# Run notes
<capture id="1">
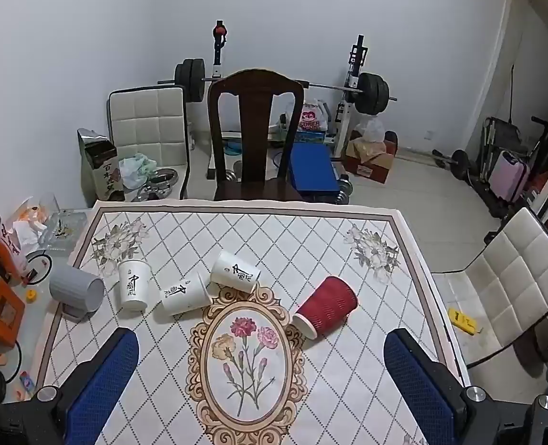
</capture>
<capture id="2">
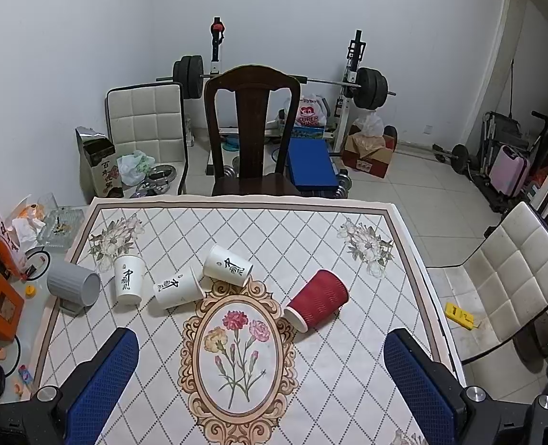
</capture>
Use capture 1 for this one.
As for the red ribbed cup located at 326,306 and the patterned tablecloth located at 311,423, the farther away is the red ribbed cup.
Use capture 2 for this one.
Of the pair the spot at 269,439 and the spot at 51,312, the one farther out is the spot at 51,312.
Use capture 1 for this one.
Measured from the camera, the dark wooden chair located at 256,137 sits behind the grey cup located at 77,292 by 84cm.
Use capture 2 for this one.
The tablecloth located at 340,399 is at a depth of 45cm.
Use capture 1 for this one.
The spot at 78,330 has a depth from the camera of 48cm.
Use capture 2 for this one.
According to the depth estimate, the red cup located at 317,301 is 52cm from the camera.
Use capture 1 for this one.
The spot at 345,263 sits 68cm from the camera.
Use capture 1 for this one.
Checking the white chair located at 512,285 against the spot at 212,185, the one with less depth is the white chair located at 512,285.
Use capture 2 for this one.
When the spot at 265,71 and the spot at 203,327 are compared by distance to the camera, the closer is the spot at 203,327.
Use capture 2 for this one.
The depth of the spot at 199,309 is 56cm.
